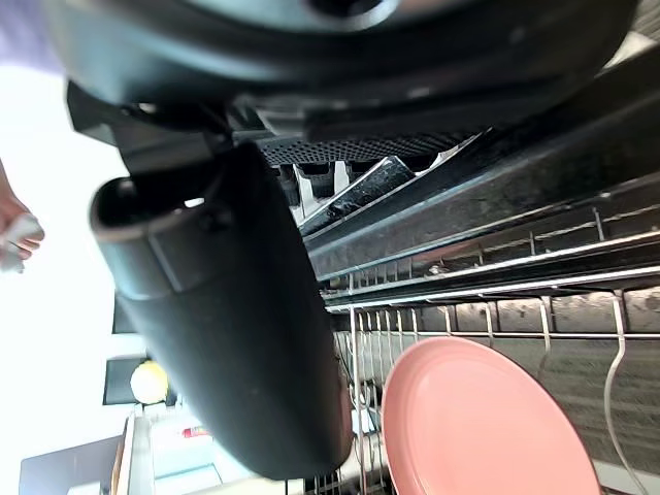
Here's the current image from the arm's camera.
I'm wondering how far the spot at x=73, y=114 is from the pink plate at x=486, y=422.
approximately 0.315 m
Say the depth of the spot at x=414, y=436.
approximately 0.329 m
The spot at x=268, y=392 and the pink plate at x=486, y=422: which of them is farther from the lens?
the pink plate at x=486, y=422
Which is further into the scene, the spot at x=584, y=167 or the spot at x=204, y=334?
the spot at x=584, y=167
